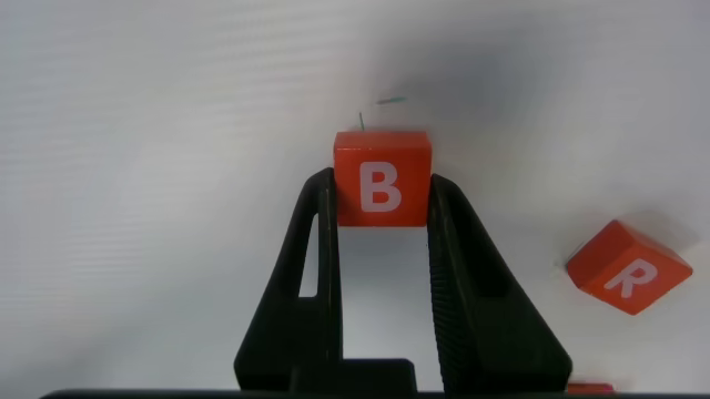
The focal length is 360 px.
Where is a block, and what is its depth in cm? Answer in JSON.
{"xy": [383, 159], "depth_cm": 11.0}
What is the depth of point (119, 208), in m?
0.17
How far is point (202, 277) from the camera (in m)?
0.18
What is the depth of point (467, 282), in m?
0.08
